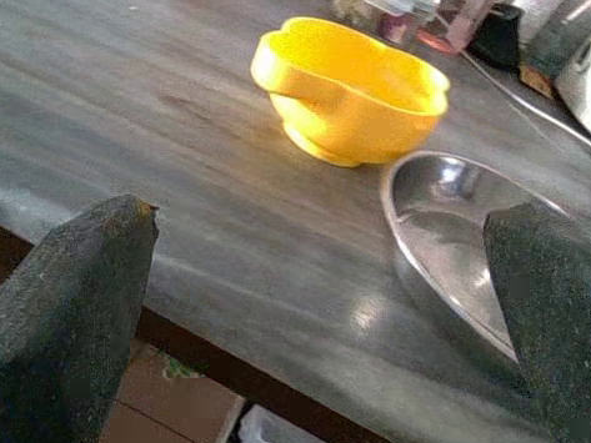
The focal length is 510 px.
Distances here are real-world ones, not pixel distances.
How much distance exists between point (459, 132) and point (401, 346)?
0.267 metres

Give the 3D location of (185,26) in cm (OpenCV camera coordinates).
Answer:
(-8.2, -14.5, 36.3)

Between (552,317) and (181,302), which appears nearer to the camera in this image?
(552,317)

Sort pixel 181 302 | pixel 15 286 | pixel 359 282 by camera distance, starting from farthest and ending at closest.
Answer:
pixel 359 282 → pixel 181 302 → pixel 15 286

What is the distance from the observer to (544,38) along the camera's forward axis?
2.290 ft

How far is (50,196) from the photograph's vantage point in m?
0.194

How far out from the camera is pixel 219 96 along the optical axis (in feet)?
1.005

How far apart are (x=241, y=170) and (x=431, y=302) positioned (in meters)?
0.112

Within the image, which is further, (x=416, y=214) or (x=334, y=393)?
(x=416, y=214)

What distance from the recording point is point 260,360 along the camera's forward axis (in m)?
0.192

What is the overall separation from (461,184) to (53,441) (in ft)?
0.901

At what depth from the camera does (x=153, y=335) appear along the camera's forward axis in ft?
0.646

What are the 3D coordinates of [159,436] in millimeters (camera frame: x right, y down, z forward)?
(-233, 366, 872)

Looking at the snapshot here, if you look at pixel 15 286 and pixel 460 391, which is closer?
pixel 15 286

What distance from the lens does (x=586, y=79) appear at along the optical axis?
54.9 cm

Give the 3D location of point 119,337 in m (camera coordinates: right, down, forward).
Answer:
(-0.029, 0.019, 0.083)

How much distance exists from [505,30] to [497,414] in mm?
578

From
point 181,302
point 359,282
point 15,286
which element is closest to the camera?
point 15,286

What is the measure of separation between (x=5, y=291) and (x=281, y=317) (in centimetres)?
14.2

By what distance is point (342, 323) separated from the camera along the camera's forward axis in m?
0.211

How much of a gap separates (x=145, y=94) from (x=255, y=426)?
52.6cm

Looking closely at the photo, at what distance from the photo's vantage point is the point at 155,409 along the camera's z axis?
2.951ft

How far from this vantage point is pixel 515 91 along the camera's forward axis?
0.611m
